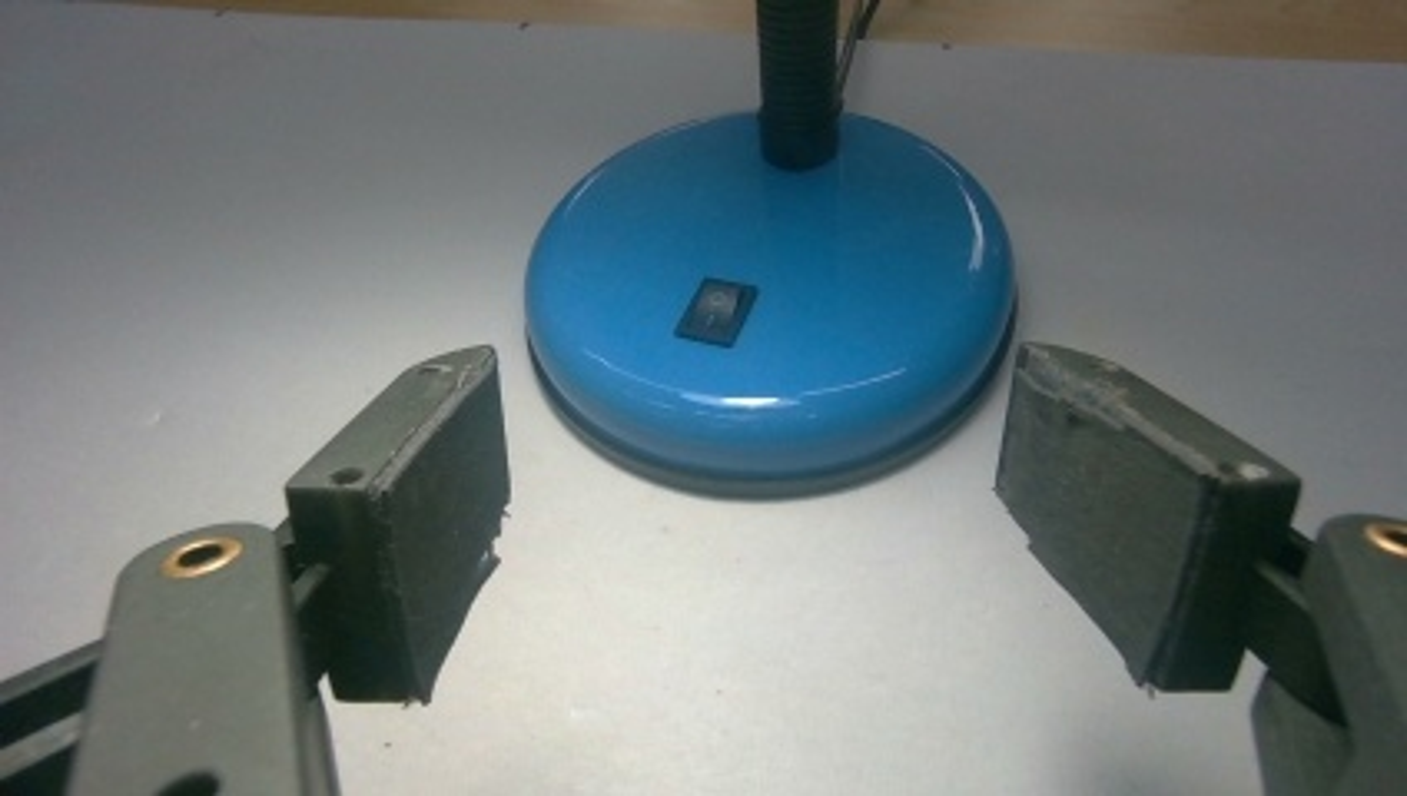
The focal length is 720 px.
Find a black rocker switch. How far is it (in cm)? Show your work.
Location: (711, 323)
Edge pixels: (690, 298), (741, 324)
Span in pixels = √((741 − 690)² + (324 − 298)²) = 57 px
Physical span ≈ 1.5 cm
Distance = focal length × physical span ÷ span in pixels = 720 × 1.5 ÷ 57 = 18.9 cm
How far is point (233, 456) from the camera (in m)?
0.207
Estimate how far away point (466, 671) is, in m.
0.161
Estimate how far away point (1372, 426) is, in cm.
17.5
